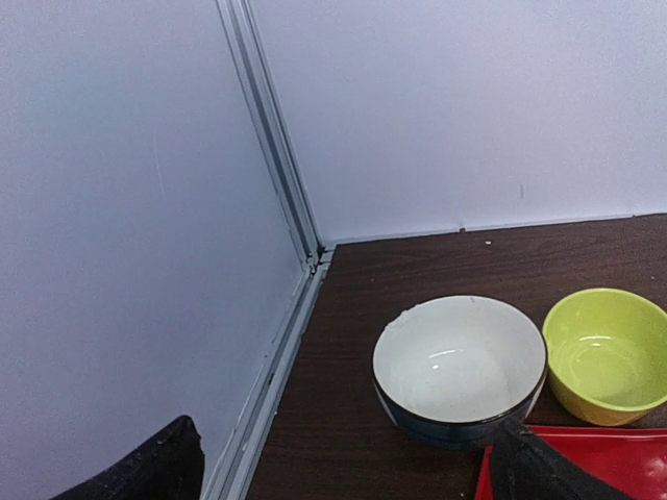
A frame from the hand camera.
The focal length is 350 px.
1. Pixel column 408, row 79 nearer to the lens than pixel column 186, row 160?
Nope
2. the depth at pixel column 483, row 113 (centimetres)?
38.8
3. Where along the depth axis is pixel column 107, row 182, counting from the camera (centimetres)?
20.1
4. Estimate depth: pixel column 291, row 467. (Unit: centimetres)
22.9
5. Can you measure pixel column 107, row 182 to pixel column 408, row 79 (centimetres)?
34.8
